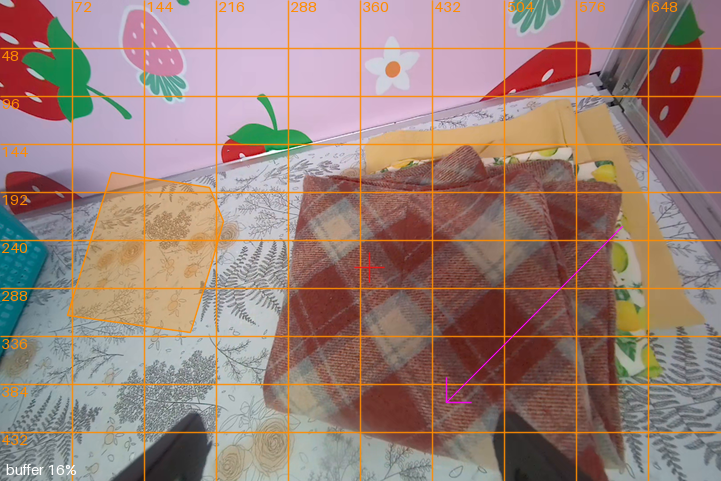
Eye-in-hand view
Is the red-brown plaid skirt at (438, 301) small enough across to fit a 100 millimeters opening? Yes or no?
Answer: No.
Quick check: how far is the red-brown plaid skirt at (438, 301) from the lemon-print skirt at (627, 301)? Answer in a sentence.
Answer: It's about 132 millimeters.
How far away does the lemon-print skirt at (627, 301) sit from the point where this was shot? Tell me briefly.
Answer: 211 millimeters or so.
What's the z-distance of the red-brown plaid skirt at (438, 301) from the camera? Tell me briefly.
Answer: 217 millimeters from the camera.
